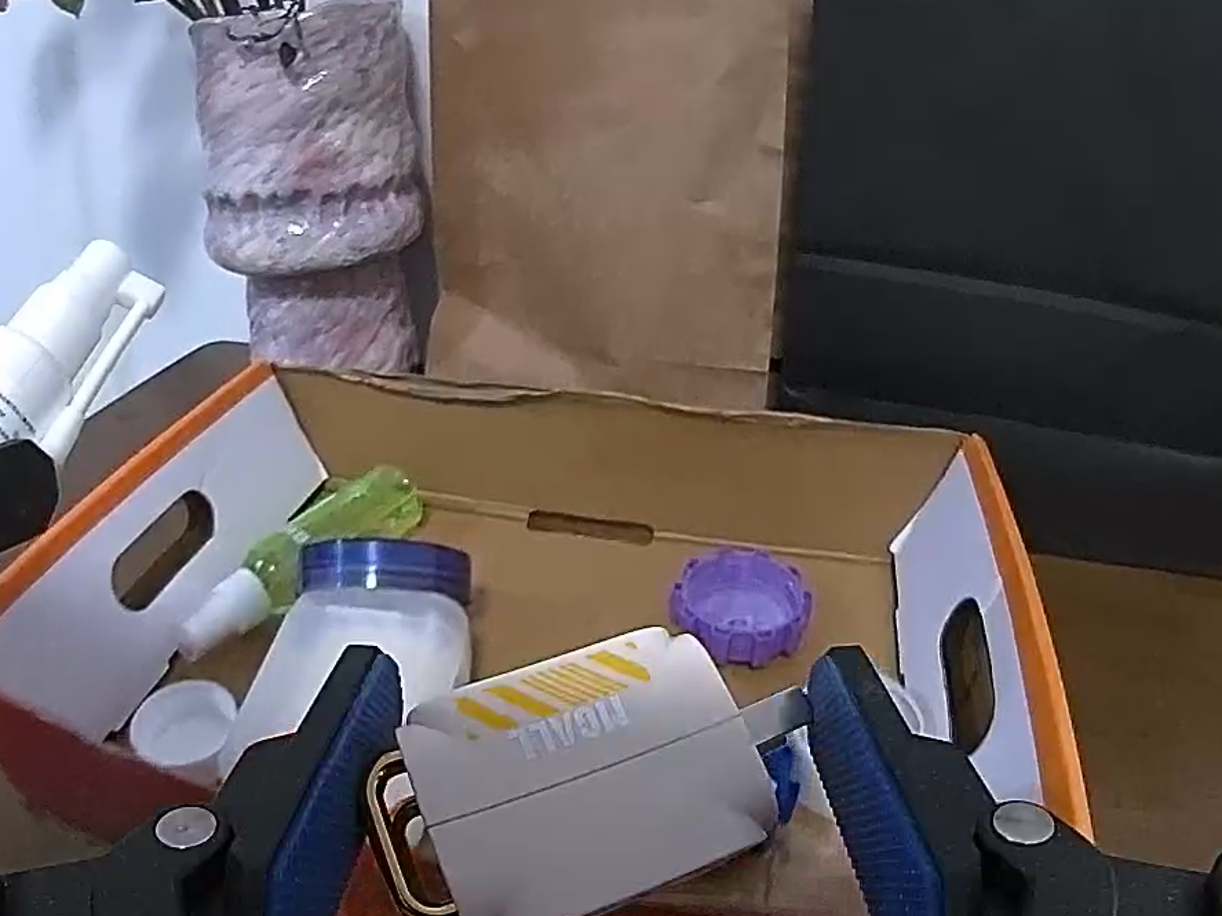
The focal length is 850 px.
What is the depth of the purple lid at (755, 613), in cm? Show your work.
Physical span: about 5.3 cm
Edges: (680, 576), (803, 637)
Span in pixels = sqrt((803 - 680)^2 + (637 - 576)^2) = 137 px
Depth = focal length * physical span / span in pixels = 850 * 5.3 / 137 = 32.9 cm
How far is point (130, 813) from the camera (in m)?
0.195
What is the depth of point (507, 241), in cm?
44.8
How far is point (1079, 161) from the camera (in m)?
0.296
